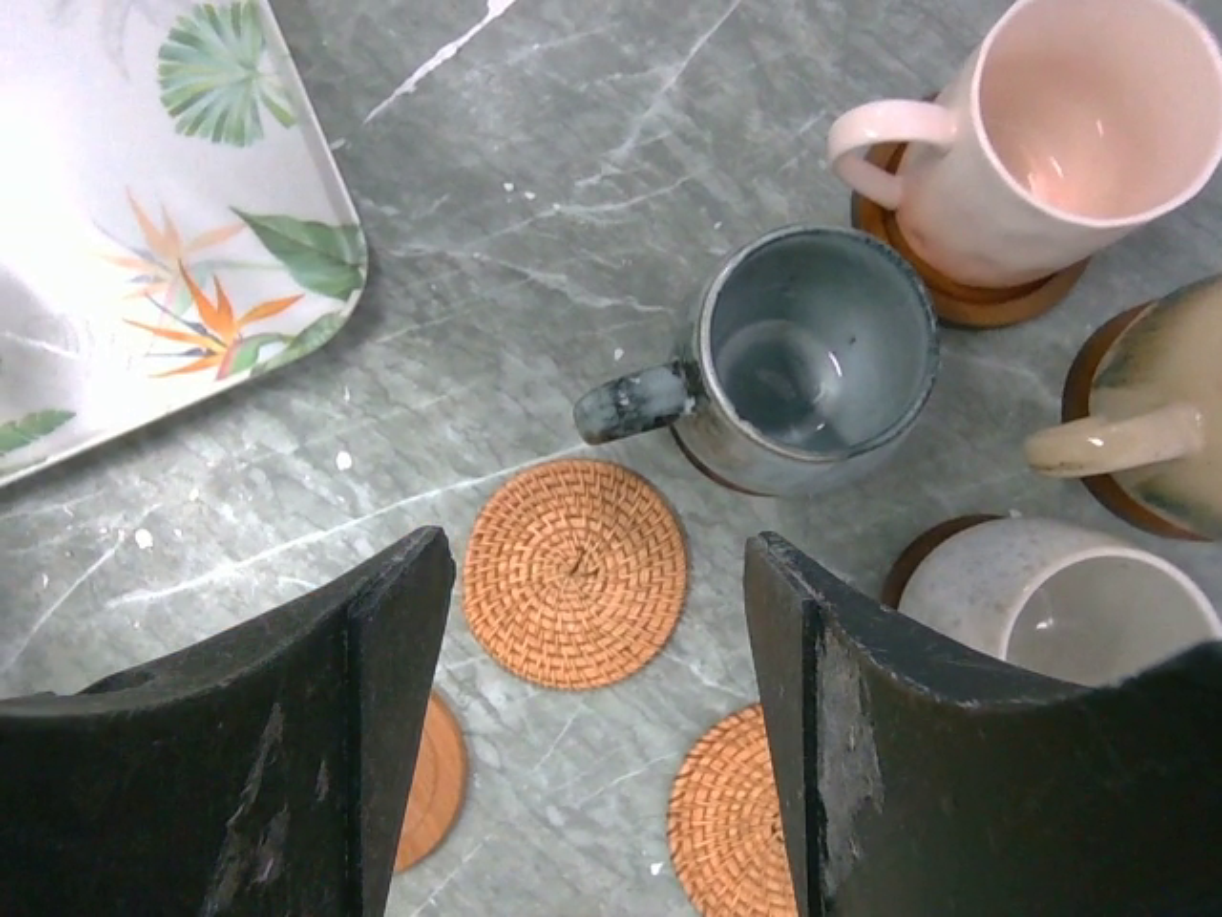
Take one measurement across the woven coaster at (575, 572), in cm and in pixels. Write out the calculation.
Physical size ≈ 9.8 cm
Edges: (575, 461), (575, 688)
Apparent size = 688 - 461 = 227 px
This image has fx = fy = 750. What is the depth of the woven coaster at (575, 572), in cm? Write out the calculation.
Depth = focal length · physical size / apparent size = 750 · 9.8 / 227 = 32.4 cm
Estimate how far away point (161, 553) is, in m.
0.330
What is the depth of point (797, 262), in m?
0.269
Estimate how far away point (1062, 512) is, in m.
0.334
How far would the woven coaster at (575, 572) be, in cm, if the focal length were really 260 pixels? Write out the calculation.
Depth = focal length · physical size / apparent size = 260 · 9.8 / 227 = 11.2 cm
